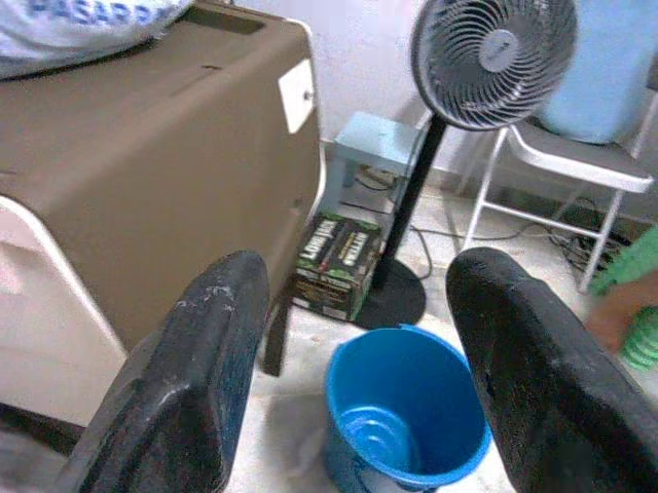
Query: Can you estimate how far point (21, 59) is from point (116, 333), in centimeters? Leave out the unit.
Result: 19
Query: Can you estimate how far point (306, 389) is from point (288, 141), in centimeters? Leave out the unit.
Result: 67
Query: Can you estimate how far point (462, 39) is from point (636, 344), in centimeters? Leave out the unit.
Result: 98
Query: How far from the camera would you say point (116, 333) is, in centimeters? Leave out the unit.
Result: 20
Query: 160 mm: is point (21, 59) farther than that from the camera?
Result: Yes.
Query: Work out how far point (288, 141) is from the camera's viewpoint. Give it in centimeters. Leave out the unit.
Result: 39
